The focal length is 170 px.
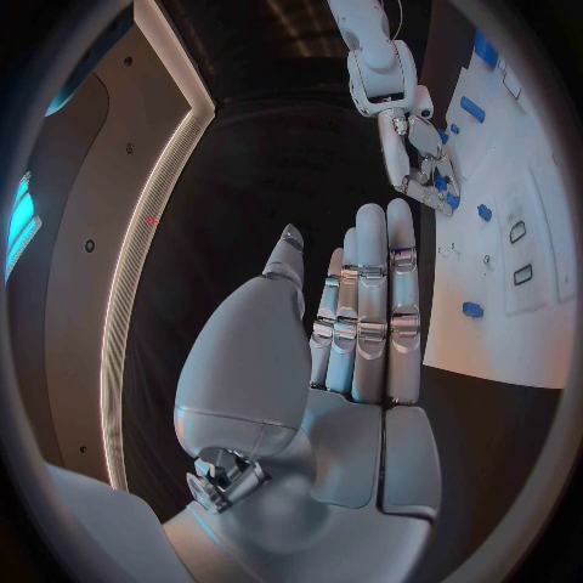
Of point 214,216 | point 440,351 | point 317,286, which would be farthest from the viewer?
point 214,216

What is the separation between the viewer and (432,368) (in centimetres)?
21.9

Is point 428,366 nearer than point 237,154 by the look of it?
Yes

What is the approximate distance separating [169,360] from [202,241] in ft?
1.929

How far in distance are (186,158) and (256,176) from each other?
895 millimetres

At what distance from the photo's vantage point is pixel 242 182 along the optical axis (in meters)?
0.804

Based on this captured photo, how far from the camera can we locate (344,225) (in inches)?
23.76

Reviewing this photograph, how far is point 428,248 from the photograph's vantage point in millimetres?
275

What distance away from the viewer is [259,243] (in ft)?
2.313

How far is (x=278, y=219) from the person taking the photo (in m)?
0.695

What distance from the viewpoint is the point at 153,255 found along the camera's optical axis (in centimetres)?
100.6

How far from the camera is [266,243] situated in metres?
0.693

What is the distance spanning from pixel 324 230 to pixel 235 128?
1.000m

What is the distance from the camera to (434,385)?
21.2 cm

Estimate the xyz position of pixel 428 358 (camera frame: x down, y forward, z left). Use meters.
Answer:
(0.094, 0.229, -0.239)

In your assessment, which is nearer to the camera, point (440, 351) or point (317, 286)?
point (440, 351)

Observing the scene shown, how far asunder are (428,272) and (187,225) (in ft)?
3.881

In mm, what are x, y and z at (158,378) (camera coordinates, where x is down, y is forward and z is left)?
(432, 786, 855)

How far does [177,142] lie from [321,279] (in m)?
1.506

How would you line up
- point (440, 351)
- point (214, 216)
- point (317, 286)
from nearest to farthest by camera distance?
1. point (440, 351)
2. point (317, 286)
3. point (214, 216)

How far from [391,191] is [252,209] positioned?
633mm

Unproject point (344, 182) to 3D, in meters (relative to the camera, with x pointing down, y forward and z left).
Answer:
(-0.377, 0.631, -0.215)

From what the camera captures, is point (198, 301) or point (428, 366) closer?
point (428, 366)
